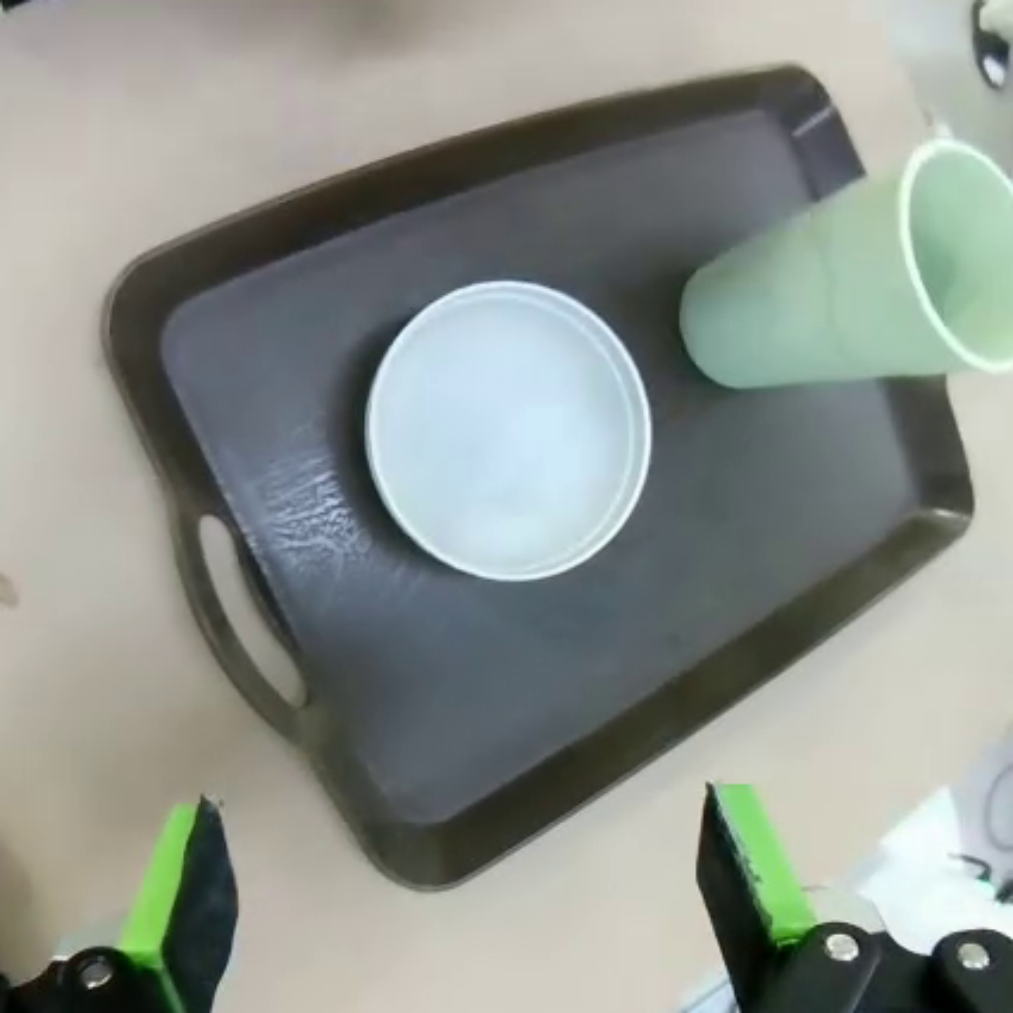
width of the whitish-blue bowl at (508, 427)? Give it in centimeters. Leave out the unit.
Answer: 11.4
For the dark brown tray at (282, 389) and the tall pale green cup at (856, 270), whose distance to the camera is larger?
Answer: dark brown tray
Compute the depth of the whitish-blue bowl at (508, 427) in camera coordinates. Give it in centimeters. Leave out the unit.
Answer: 36.0
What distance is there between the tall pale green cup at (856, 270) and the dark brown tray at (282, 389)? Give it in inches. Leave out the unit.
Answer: 9.0
